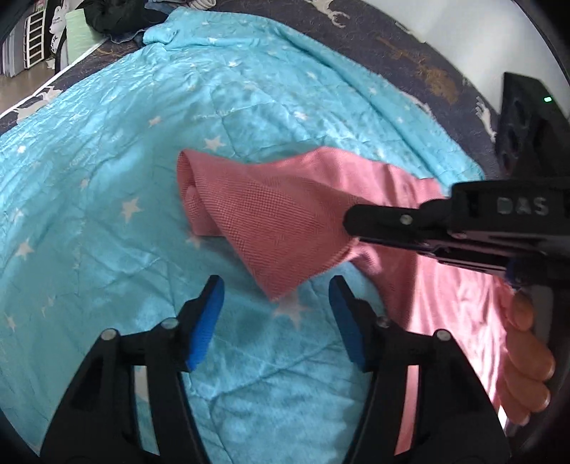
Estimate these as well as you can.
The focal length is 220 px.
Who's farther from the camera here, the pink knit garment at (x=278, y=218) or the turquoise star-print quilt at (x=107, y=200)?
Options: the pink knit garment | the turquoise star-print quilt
the turquoise star-print quilt

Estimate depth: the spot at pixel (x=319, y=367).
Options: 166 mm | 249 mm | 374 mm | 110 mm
110 mm

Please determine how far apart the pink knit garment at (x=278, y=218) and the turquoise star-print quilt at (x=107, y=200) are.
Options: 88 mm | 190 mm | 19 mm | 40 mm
190 mm

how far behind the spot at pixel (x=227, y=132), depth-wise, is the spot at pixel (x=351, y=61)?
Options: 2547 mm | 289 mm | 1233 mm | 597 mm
289 mm

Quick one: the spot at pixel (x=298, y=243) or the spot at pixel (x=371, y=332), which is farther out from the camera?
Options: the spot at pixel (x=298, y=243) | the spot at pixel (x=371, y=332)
the spot at pixel (x=298, y=243)

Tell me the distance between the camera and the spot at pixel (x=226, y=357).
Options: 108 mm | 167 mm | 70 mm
108 mm

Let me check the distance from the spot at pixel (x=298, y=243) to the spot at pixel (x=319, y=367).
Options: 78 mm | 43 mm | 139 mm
78 mm

